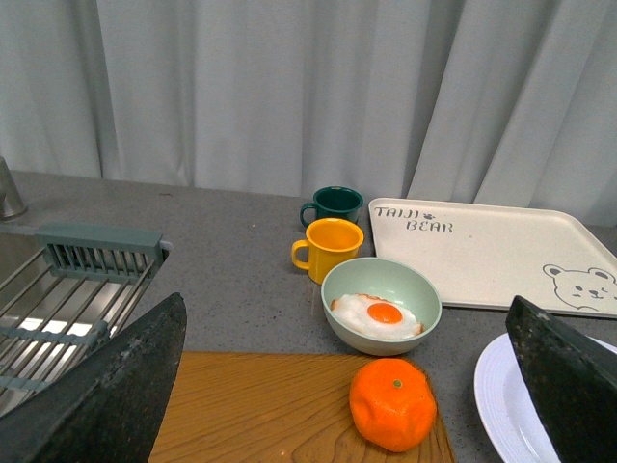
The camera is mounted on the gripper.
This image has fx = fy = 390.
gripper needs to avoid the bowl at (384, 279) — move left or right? Left
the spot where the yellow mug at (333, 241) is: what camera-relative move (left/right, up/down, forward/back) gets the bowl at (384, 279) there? Left by 6.0 centimeters, up by 4.6 centimeters, forward by 4.9 centimeters
